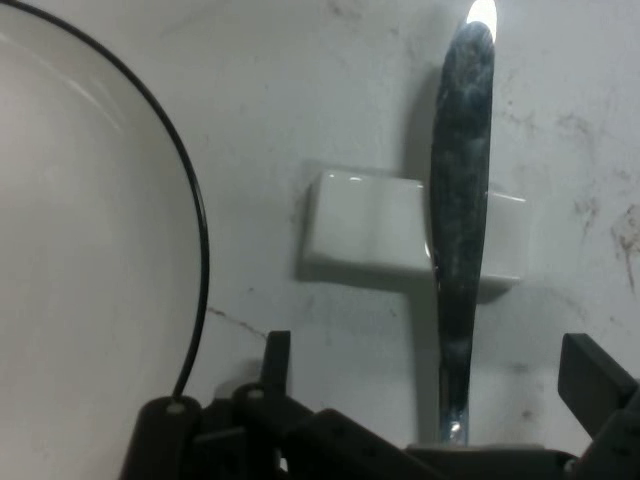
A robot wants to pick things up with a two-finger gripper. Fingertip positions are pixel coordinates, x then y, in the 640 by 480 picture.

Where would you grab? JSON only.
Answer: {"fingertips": [[176, 293], [261, 288]]}

